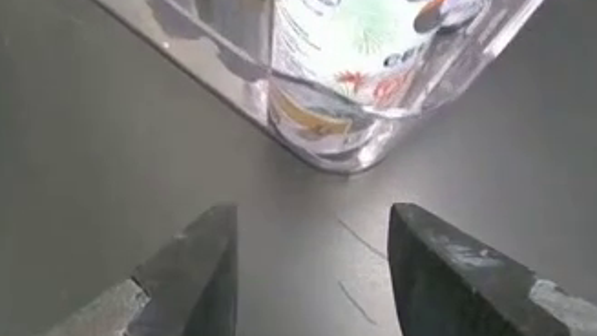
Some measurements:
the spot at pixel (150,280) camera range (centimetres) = 7.3
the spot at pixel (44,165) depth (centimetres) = 28.1
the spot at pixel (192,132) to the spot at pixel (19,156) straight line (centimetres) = 8.6
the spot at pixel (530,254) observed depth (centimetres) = 28.2
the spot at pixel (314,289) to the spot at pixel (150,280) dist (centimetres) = 20.5
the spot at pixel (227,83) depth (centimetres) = 29.5
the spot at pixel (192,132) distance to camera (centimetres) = 29.0
